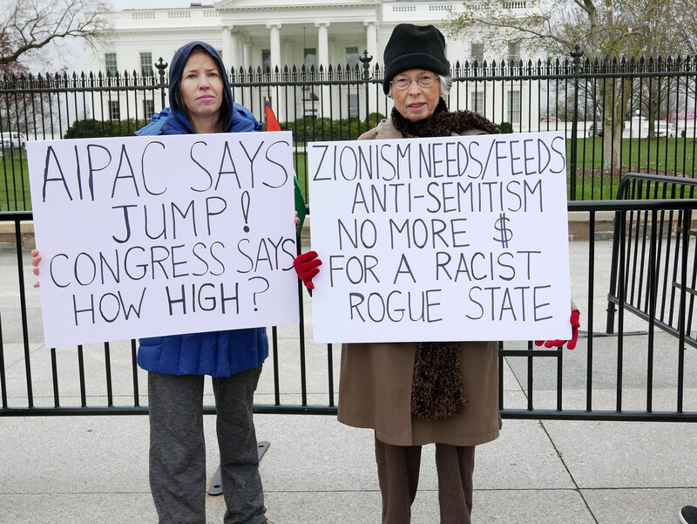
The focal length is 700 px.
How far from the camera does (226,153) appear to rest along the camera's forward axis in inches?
99.1

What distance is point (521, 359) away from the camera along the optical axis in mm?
5191

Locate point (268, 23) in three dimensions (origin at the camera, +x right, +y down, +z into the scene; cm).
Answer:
(-656, -1957, 5772)

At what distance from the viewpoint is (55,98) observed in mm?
27062

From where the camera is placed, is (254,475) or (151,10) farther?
(151,10)

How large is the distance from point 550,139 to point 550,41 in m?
17.1

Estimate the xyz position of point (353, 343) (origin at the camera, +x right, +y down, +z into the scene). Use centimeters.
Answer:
(2, 28, 240)

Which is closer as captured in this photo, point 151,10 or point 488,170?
point 488,170

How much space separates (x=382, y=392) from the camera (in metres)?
2.31

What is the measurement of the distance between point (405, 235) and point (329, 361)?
114cm

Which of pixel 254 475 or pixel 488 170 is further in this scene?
pixel 254 475

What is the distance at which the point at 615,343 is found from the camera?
17.9 feet

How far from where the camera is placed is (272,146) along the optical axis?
2.52 m

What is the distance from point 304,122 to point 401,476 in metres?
8.13

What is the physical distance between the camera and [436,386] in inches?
89.7

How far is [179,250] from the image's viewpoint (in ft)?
8.41

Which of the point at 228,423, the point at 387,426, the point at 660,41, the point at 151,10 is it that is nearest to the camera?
the point at 387,426

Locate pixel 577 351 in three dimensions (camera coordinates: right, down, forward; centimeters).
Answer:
(172, 67, 527)

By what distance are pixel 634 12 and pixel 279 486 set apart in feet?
53.7

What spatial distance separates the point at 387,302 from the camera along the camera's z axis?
2430 mm

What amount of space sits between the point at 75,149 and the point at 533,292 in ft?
5.51

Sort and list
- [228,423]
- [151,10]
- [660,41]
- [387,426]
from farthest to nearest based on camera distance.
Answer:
1. [151,10]
2. [660,41]
3. [228,423]
4. [387,426]

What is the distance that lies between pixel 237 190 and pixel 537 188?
3.46 feet
